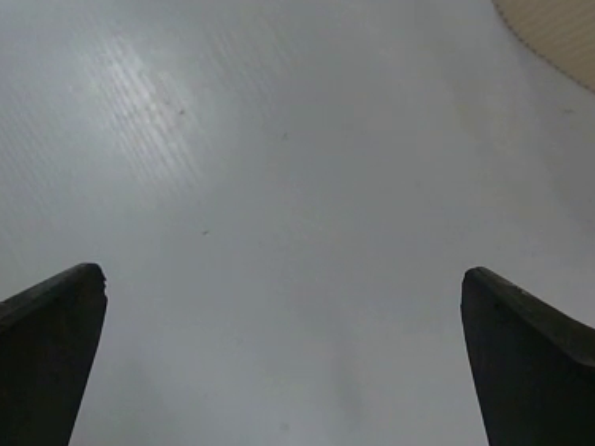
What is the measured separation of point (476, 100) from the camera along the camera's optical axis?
1.075ft

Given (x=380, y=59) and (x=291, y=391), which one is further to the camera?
(x=380, y=59)

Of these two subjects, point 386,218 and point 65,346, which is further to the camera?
point 386,218

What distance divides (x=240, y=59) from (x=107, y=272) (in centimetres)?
12.1

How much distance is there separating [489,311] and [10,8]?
10.51 inches

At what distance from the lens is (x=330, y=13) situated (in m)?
0.317

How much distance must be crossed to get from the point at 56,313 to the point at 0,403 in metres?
0.024

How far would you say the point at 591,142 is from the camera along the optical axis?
33.8cm

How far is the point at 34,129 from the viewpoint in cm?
28.8

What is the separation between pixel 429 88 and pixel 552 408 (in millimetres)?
250

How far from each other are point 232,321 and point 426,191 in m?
0.117

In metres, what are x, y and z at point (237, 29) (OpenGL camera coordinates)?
(-0.030, 0.097, -0.308)

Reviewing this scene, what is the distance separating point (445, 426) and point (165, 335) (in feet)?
0.474

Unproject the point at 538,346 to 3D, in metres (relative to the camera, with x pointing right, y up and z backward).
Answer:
(0.039, -0.020, -0.101)

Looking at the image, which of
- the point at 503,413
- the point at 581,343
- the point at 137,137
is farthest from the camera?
the point at 137,137

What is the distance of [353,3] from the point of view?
1.049 feet

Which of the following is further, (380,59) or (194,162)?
(380,59)

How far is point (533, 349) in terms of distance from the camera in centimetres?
10.3

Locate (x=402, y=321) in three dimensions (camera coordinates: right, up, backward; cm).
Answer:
(5.2, -4.9, -31.2)

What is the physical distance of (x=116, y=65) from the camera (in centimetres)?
29.7

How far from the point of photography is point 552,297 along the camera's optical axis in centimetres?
32.7

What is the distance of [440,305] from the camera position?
0.316 metres

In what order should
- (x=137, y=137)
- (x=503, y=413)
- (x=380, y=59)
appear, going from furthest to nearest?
(x=380, y=59) → (x=137, y=137) → (x=503, y=413)
